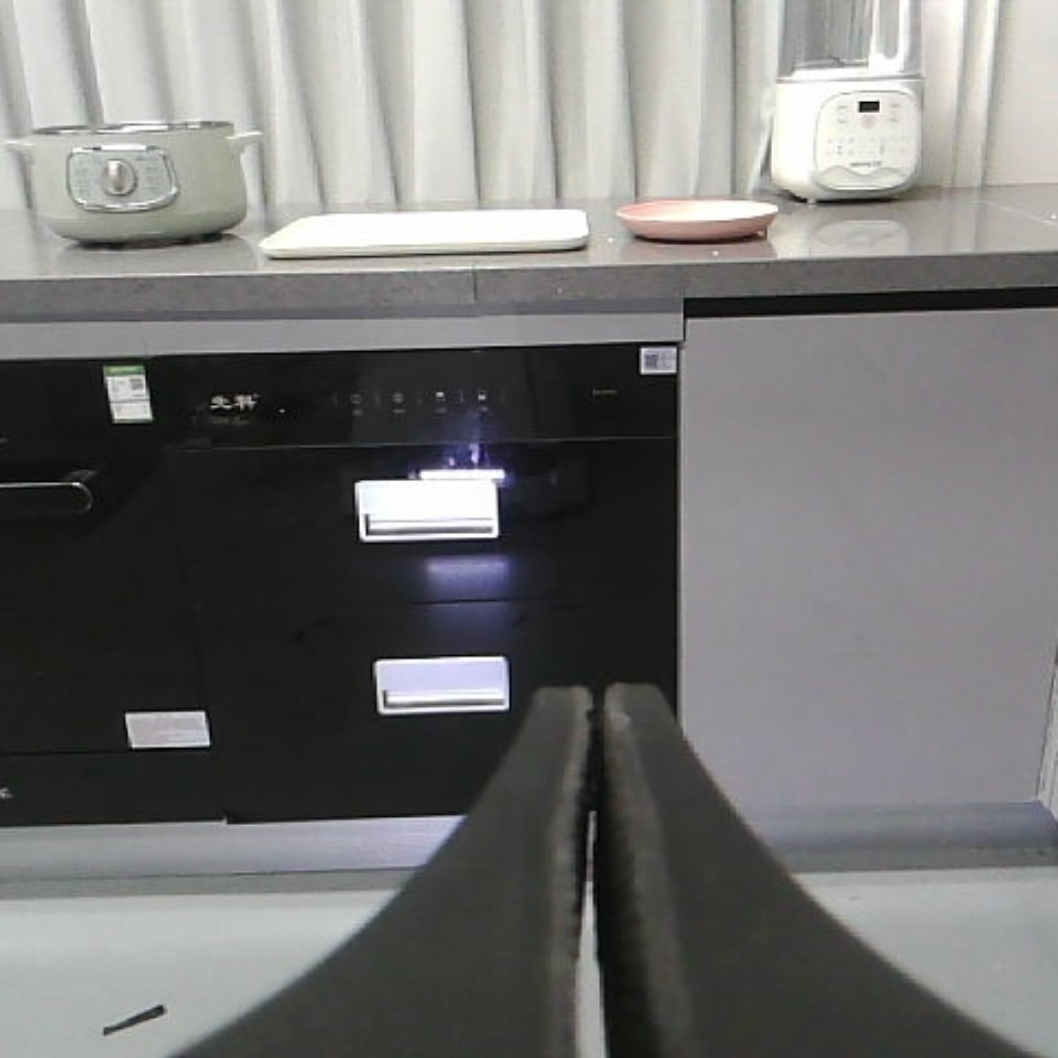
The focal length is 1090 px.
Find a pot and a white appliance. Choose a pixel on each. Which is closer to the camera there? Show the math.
Pot: pixel (137, 181), depth: about 128.5 cm
White appliance: pixel (847, 122), depth: about 151.2 cm
Compare the depths: 128.5 < 151.2
Answer: pot
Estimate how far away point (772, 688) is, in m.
1.370
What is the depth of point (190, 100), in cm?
169.9
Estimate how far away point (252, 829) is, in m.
1.449
